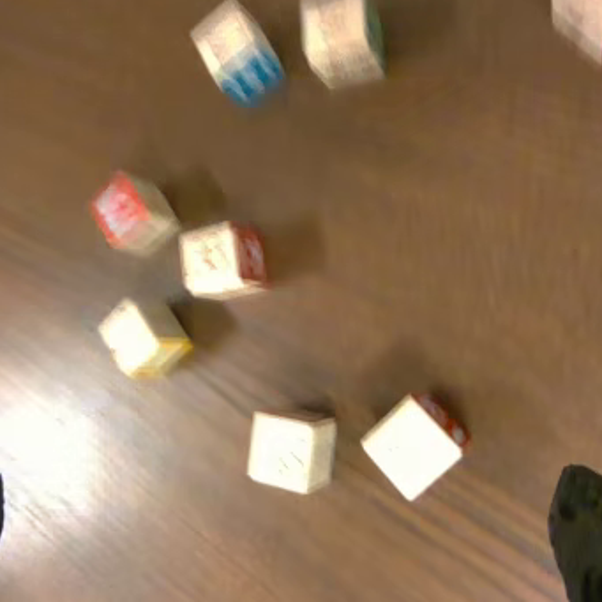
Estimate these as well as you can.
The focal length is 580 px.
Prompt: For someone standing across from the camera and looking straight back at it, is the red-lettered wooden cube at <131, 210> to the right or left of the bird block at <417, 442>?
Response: right

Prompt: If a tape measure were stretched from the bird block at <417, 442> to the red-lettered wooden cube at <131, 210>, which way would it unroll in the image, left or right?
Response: left

